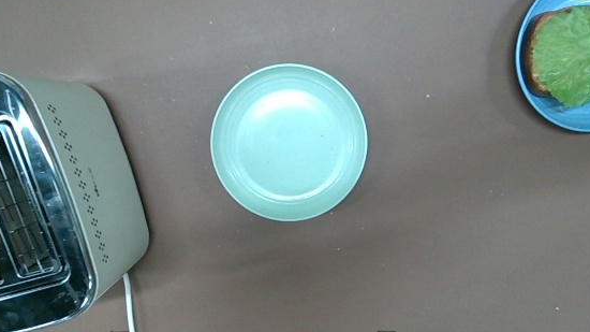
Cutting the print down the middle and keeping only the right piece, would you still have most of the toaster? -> no
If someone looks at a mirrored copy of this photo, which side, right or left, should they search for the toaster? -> right
